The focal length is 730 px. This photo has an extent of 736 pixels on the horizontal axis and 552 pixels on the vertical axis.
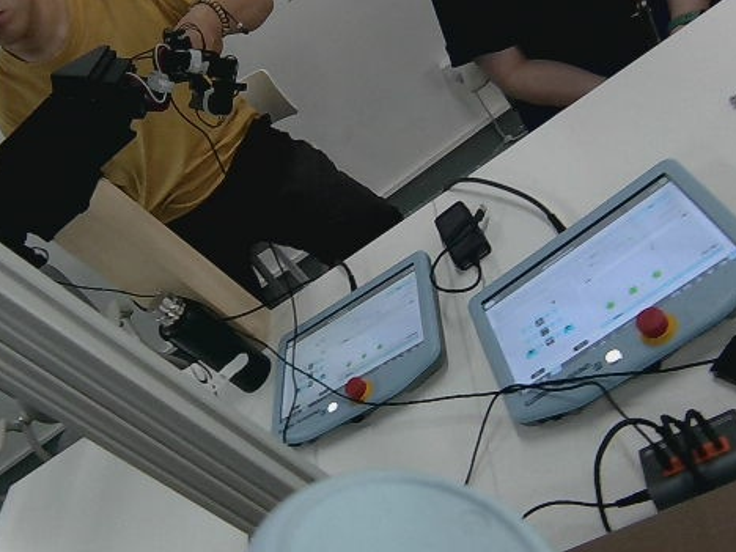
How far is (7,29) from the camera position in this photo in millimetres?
1273

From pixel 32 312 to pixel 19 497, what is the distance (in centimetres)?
142.2

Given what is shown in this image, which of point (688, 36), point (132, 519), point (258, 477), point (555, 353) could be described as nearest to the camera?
point (258, 477)

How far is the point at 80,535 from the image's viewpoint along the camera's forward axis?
1.30 m

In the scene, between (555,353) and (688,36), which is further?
(688,36)

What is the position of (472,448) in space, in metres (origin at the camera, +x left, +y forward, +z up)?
(-0.118, 0.844, -0.196)

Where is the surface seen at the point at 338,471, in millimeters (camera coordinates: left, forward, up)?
(39, 963, -255)

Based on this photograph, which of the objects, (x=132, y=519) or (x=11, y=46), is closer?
(x=132, y=519)

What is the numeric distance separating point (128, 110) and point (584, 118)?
64.6cm

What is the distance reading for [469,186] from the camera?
1.14 metres

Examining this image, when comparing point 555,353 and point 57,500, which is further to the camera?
point 57,500

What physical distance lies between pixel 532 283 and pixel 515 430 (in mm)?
179

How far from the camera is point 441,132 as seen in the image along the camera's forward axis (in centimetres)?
252.5

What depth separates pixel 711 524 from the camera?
528 millimetres

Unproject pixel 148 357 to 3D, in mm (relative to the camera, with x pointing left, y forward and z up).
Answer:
(126, 413, -47)

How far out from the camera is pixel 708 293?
0.73 metres

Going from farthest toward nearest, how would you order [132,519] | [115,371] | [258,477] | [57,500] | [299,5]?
[299,5] > [57,500] > [132,519] > [258,477] > [115,371]

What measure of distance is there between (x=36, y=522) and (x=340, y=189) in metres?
0.91

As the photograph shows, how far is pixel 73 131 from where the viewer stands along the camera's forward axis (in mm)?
972

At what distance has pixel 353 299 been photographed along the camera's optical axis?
1121mm

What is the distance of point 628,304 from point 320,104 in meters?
1.79

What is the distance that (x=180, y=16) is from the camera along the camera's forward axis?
1412 millimetres

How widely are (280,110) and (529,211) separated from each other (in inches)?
36.59
